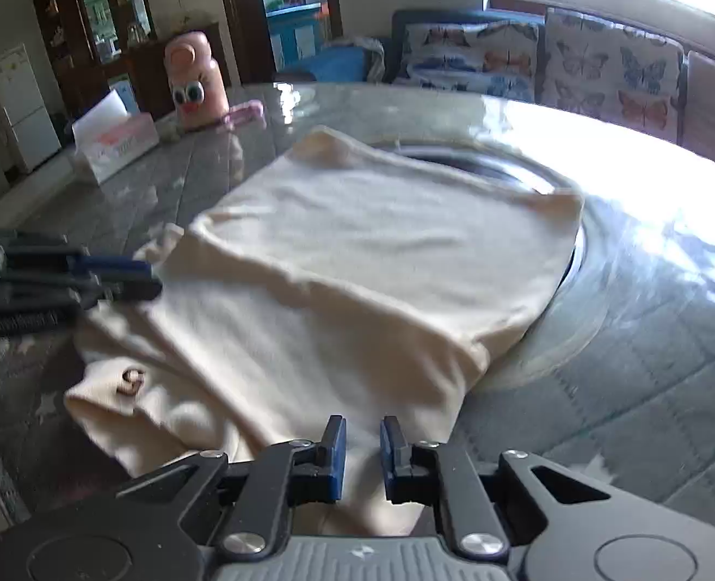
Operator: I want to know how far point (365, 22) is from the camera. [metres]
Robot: Around 1.861 metres
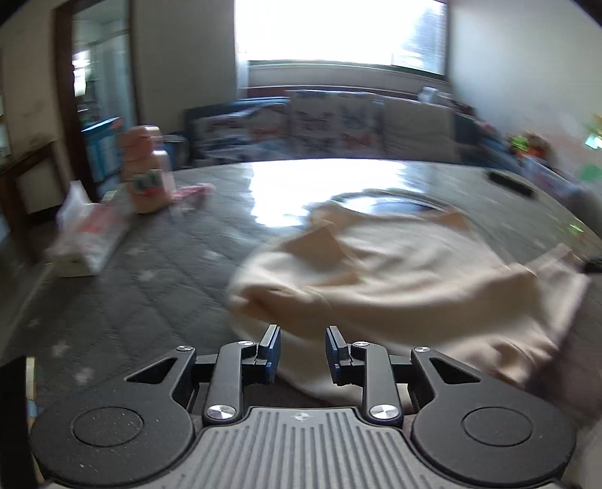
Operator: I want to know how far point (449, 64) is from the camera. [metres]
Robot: Around 2.144 metres
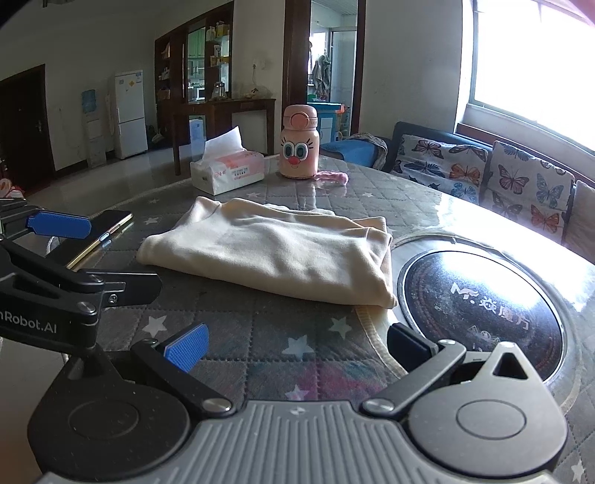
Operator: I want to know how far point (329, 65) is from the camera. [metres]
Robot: Around 3.502 metres
